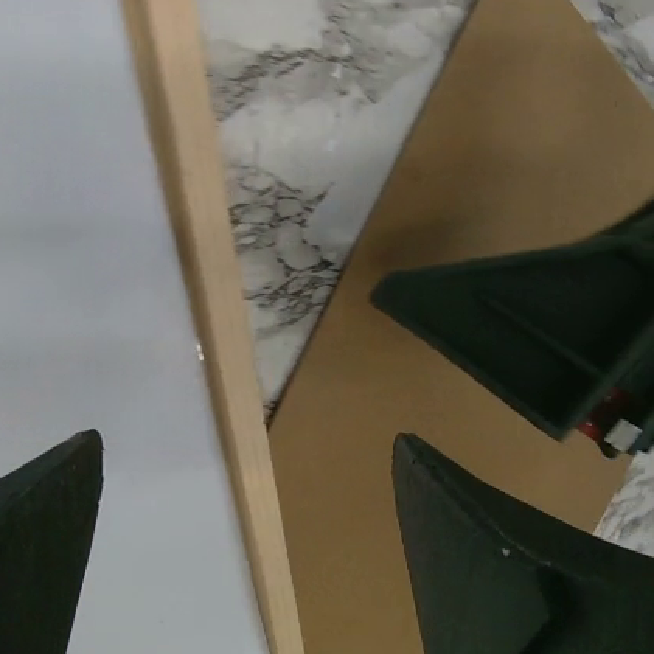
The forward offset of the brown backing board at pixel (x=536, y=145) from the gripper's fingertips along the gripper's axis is two hundred six millimetres.
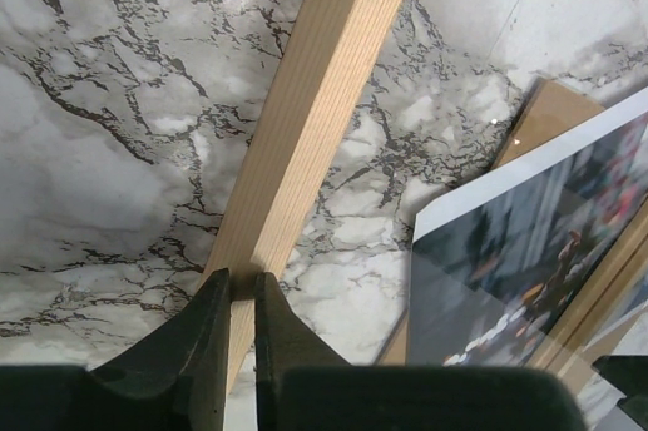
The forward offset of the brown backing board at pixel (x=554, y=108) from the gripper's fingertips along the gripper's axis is ninety-four millimetres.
